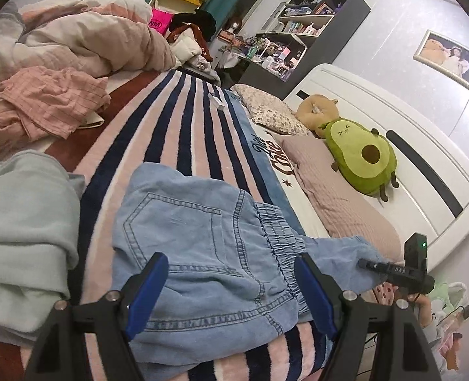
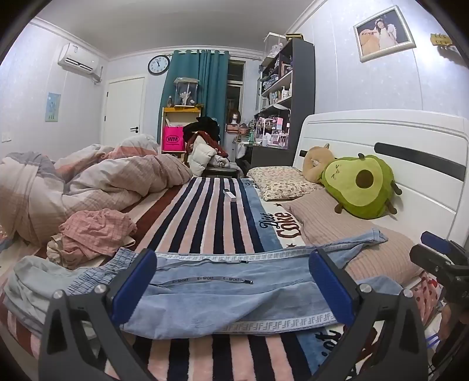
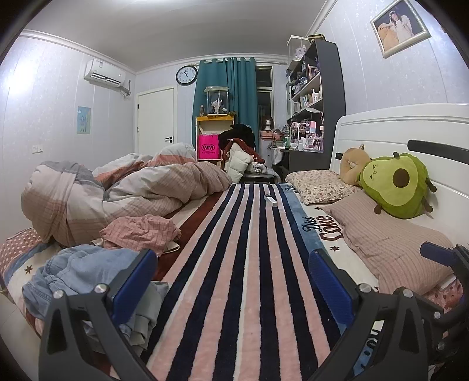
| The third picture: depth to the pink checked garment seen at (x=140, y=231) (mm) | 495 |
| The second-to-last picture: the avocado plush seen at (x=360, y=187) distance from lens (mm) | 602 |
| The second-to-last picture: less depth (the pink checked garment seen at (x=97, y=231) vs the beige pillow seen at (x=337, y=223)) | pink checked garment |
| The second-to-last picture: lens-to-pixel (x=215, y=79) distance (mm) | 2566 |
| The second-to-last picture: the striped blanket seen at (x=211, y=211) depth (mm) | 824 |
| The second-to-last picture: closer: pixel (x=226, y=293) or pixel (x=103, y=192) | pixel (x=226, y=293) |
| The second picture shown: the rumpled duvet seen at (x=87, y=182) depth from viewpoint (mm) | 560 |
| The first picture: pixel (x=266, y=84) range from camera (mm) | 1405 |
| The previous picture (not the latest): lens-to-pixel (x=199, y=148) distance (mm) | 2016 |
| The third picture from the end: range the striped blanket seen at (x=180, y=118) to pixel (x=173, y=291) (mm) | 526 |
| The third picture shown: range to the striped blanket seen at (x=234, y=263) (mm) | 488 |
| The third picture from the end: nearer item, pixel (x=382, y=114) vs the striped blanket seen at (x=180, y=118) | striped blanket seen at (x=180, y=118) |
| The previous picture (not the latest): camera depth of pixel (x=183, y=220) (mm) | 718 |
